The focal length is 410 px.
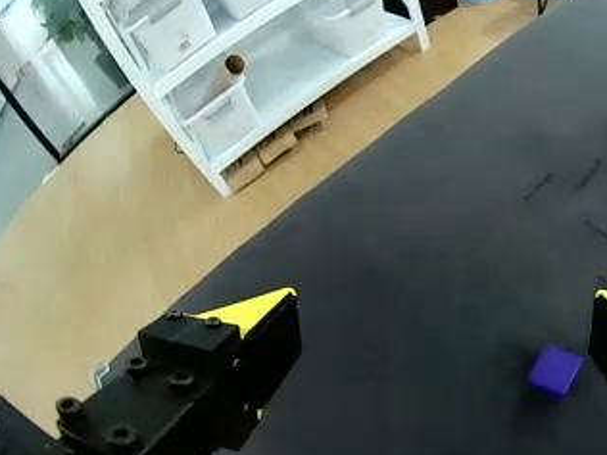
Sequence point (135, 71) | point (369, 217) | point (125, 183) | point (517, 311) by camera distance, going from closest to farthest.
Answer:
point (517, 311)
point (369, 217)
point (135, 71)
point (125, 183)

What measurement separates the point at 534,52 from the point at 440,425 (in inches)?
17.68

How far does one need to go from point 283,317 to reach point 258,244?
33.8cm

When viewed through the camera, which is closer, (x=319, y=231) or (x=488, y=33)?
(x=319, y=231)

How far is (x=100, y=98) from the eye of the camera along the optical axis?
2.906m

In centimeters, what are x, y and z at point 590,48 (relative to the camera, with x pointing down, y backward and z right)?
(-22.3, -38.0, 35.6)

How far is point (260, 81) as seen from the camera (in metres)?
1.742

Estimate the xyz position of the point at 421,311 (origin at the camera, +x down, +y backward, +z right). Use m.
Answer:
(0.073, -0.325, 0.094)

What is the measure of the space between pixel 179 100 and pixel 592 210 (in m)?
1.546

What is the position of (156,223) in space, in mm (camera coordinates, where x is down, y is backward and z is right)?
(10, -1823, -698)

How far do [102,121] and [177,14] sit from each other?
2.089 metres

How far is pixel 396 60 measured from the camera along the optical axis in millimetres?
1713

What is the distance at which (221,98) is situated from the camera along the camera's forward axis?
141.7cm

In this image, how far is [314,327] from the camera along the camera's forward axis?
1.197 ft

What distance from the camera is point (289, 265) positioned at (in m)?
0.413

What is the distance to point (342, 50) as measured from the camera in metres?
1.582

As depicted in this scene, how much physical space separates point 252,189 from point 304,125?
338 mm

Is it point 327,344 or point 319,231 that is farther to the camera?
point 319,231

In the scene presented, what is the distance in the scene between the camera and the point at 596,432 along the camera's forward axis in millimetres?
207

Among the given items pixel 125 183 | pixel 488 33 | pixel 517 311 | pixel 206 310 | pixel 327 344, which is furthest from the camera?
pixel 125 183

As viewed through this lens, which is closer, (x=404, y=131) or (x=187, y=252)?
(x=404, y=131)

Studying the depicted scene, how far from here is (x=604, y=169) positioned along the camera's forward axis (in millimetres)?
300

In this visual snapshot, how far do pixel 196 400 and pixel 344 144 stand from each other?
154.6 centimetres
